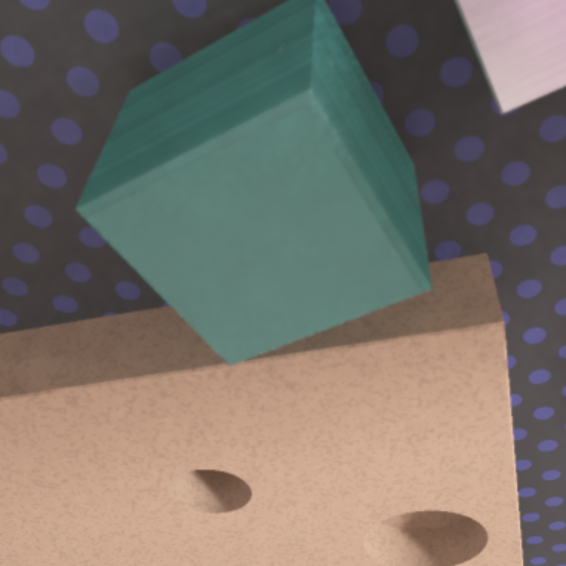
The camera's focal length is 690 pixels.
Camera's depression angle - 48°
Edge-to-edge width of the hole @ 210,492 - 2.1 cm
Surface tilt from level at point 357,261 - 0°
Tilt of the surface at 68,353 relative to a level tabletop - 90°
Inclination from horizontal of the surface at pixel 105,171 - 90°
